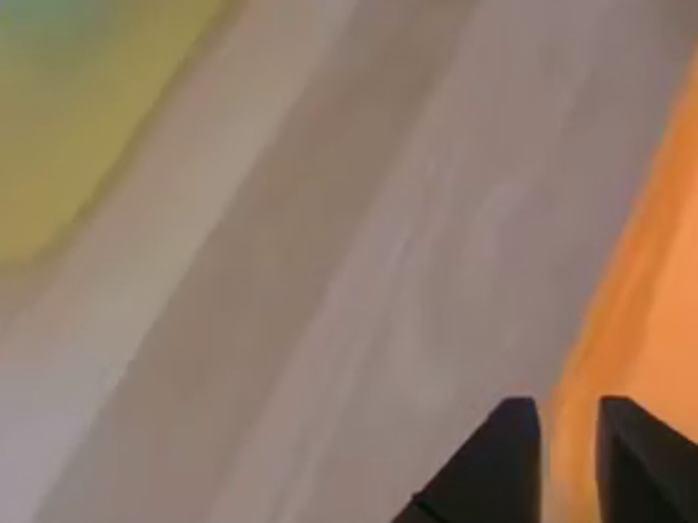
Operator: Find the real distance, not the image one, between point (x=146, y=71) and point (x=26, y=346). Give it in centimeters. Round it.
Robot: 10cm
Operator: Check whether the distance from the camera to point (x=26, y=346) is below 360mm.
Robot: yes
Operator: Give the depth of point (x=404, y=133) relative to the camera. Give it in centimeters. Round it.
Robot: 25cm
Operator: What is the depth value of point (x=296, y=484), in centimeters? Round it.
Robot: 20cm
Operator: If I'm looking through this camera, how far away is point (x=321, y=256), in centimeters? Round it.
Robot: 23cm
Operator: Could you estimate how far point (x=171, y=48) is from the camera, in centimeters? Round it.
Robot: 31cm
